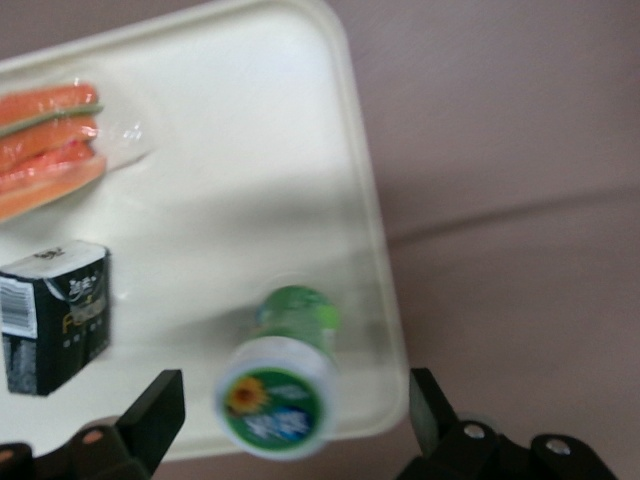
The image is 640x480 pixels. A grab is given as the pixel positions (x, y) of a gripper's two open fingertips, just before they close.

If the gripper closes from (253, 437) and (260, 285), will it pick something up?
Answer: Yes

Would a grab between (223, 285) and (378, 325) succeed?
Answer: No

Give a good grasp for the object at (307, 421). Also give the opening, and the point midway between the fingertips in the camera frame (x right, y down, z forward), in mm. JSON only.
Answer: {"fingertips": [[210, 350], [357, 388]], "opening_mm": 76, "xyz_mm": [-20, 65, 194]}

